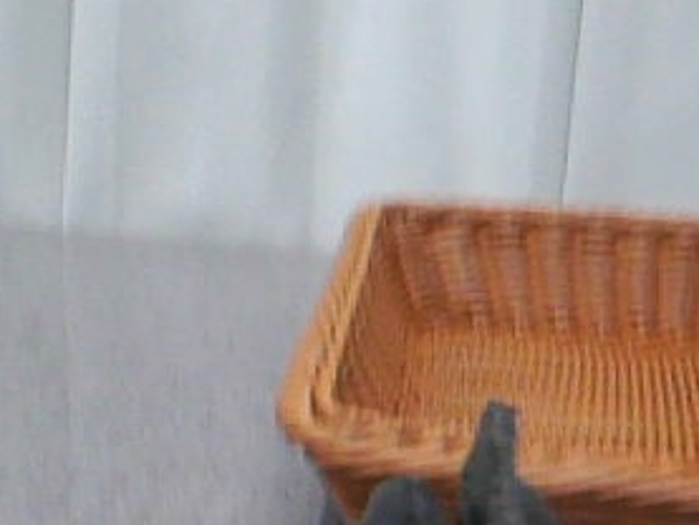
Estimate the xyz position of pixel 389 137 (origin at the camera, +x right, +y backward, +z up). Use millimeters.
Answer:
(26, -788, 79)

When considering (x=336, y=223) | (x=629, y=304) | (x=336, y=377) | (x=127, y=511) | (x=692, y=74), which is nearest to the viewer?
(x=336, y=377)

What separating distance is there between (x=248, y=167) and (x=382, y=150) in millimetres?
86

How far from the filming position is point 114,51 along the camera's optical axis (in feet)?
2.57

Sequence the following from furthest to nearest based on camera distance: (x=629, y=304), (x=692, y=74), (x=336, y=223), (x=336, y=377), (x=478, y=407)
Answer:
(x=336, y=223), (x=692, y=74), (x=629, y=304), (x=478, y=407), (x=336, y=377)

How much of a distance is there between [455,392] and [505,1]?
31.8 cm

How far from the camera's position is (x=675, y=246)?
60.5 centimetres

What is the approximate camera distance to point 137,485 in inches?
17.16

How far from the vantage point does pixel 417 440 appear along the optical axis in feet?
1.00

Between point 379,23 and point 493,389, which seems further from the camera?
point 379,23

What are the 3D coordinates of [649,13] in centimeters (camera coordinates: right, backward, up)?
(18.3, -74.7, 15.2)

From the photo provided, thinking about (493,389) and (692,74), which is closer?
(493,389)

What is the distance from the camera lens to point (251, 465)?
45.7 centimetres

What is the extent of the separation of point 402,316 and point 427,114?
0.24 m

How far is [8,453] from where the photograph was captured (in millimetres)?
461

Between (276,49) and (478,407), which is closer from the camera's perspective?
(478,407)

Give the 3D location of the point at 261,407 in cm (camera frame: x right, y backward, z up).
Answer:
(-3.6, -51.9, -6.0)

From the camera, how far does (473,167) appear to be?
787mm

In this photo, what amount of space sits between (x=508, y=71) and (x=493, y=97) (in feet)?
0.06

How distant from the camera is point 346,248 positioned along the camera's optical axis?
52.6cm

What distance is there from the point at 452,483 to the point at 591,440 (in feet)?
0.62

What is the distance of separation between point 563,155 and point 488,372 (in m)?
0.26

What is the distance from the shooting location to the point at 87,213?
814 millimetres
